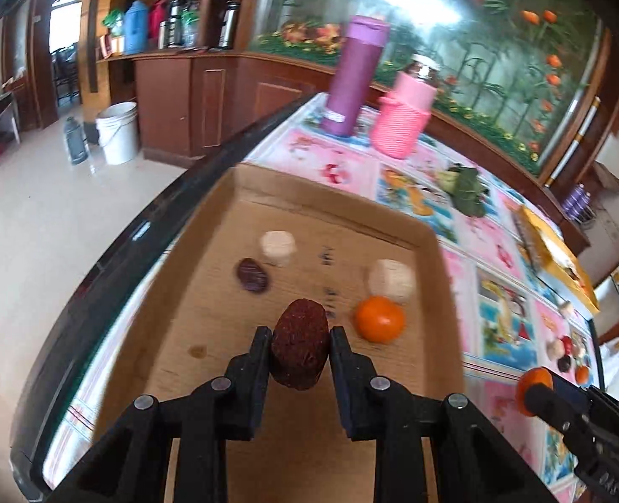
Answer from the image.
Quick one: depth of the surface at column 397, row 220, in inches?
Roughly 9.4 in.

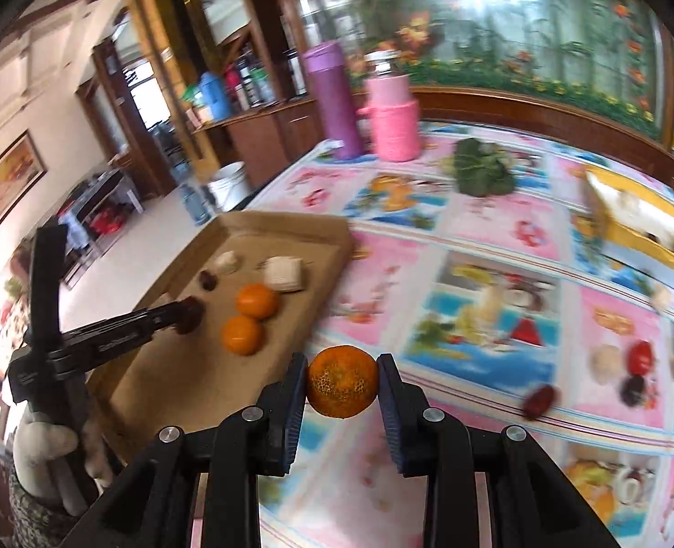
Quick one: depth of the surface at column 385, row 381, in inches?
Roughly 4.0 in.

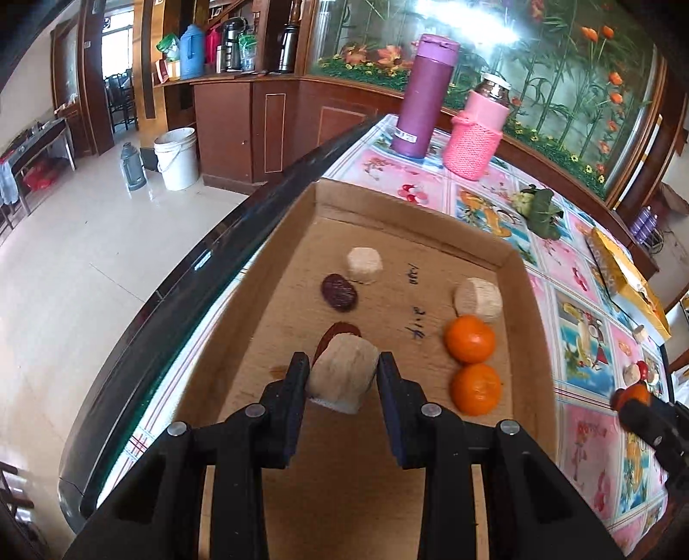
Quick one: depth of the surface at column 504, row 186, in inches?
Roughly 15.8 in.

